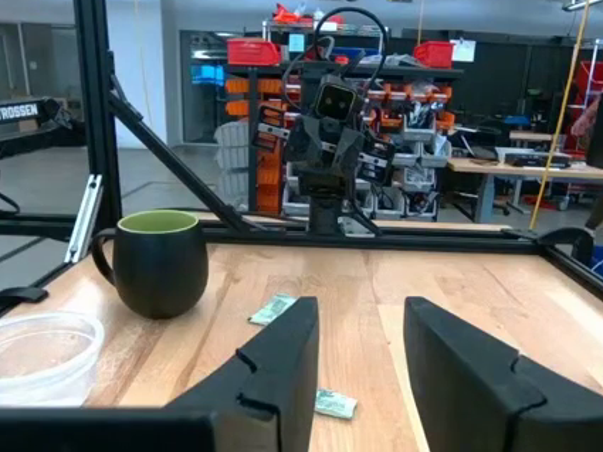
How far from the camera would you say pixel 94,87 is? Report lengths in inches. about 27.2 in
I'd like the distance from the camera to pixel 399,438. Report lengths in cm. about 33.9 cm
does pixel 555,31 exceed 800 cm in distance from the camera no
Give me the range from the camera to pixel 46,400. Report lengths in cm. about 34.0 cm
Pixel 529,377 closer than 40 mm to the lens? no
